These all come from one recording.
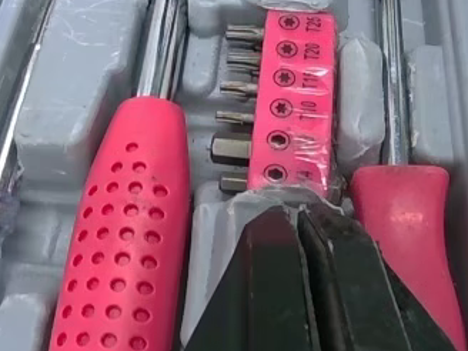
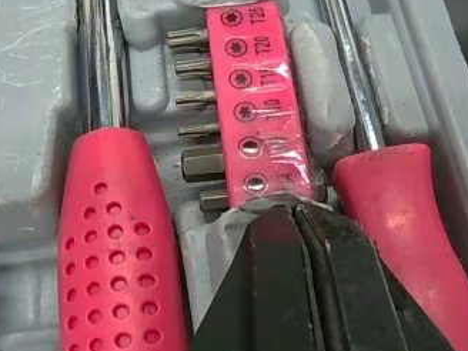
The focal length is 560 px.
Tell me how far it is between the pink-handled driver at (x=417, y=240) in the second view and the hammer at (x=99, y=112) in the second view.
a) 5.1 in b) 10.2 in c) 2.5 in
c
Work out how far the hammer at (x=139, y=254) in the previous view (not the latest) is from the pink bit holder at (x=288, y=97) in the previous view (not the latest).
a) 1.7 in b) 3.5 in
a
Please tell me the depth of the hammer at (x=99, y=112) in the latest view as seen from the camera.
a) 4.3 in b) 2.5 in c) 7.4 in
a
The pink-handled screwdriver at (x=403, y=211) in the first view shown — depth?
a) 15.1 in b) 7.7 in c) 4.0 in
c
